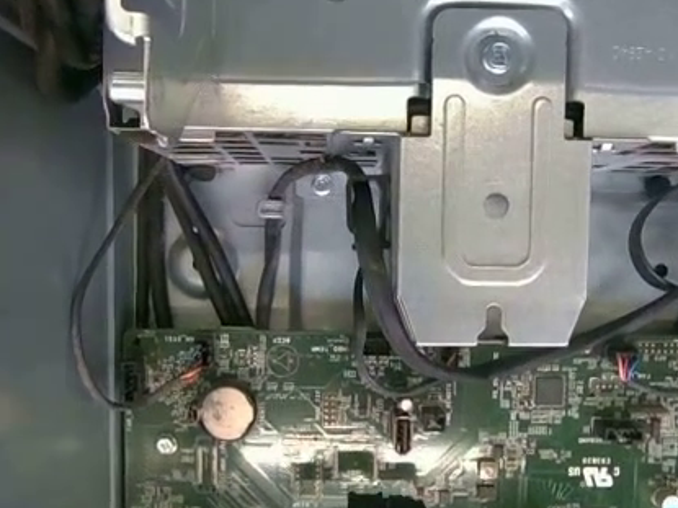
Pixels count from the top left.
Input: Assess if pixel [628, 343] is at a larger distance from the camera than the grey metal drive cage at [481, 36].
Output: Yes
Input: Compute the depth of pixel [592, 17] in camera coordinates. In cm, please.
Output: Close to 16 cm.
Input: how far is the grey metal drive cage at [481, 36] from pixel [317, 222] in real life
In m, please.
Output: Somewhere around 0.12 m.
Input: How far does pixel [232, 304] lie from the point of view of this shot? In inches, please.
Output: 10 in from the camera.
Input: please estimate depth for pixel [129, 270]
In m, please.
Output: That's 0.26 m.
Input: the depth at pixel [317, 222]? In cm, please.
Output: About 26 cm.
